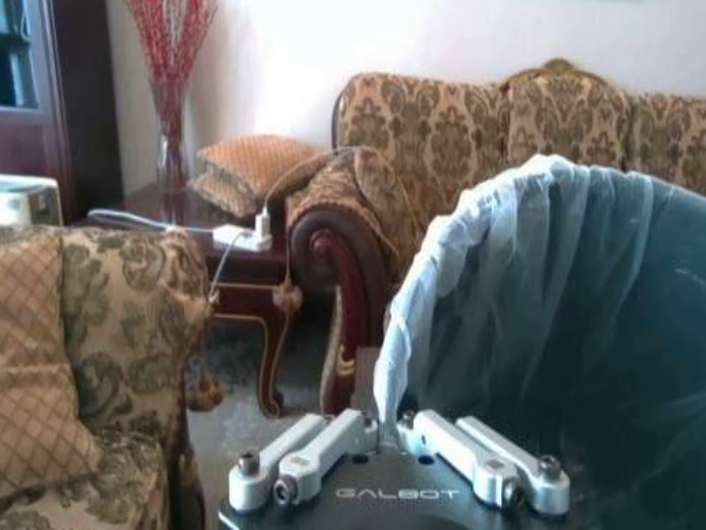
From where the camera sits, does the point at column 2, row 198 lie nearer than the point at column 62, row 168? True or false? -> True
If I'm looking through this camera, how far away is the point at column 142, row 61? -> Along the camera's viewing axis, the point at column 142, row 61 is 2.18 metres out.
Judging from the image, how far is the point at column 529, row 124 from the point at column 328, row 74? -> The distance of the point at column 529, row 124 from the point at column 328, row 74 is about 0.95 metres.
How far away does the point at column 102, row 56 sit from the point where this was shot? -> From the viewpoint of this photo, the point at column 102, row 56 is 2.08 metres away.
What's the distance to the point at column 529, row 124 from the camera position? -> The point at column 529, row 124 appears at a camera distance of 1.90 metres.
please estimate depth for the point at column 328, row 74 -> Along the camera's viewing axis, the point at column 328, row 74 is 2.15 metres out.
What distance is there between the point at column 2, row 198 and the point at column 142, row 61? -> A straight line from the point at column 2, row 198 to the point at column 142, row 61 would be 0.86 metres long.
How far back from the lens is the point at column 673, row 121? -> The point at column 673, row 121 lies at roughly 1.87 metres from the camera.
